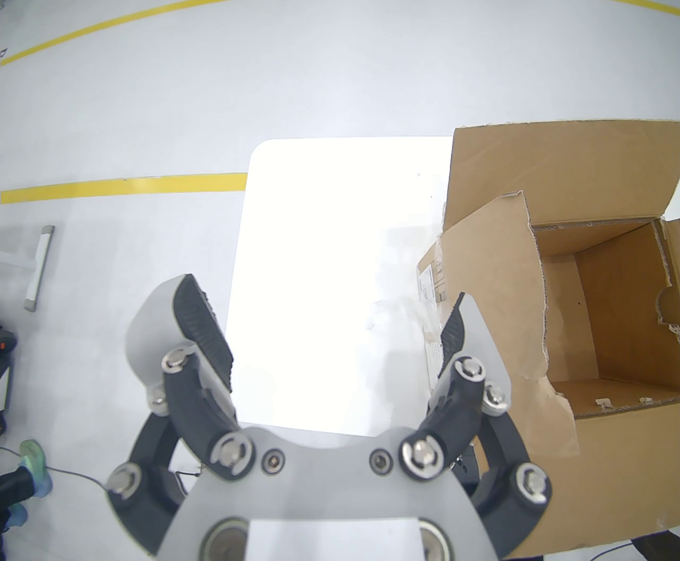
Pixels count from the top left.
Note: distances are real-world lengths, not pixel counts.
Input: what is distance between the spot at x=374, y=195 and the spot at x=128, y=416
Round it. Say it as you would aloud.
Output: One hundred thirty-nine centimetres
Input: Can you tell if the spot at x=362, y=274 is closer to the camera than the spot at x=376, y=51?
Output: Yes
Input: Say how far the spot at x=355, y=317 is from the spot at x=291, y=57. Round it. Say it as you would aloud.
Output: One hundred sixty-one centimetres
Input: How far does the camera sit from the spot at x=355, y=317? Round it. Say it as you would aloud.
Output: Forty-eight centimetres
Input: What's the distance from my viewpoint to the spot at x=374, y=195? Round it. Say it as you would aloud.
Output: Fifty-one centimetres
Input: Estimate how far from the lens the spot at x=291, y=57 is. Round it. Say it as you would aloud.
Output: One hundred thirty-five centimetres
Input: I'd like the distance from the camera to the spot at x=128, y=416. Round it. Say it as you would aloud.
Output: One hundred nine centimetres
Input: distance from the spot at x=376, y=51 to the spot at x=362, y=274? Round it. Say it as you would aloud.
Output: One hundred forty-nine centimetres
